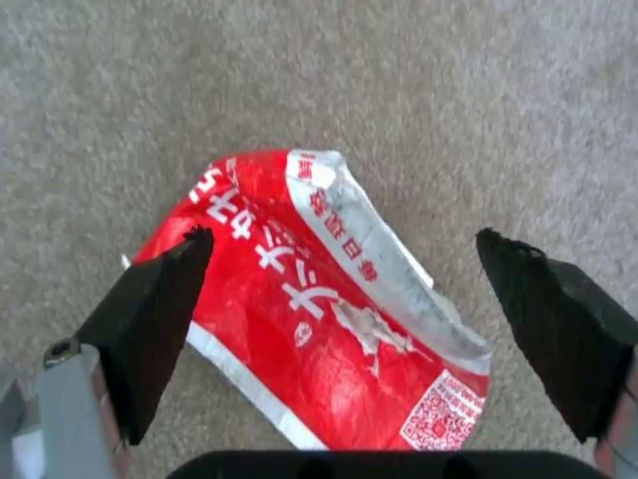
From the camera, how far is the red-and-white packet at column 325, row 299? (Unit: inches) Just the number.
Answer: 5.8
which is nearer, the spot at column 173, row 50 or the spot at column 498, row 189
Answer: spot at column 173, row 50
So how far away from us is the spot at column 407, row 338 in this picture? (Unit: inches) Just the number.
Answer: 5.8
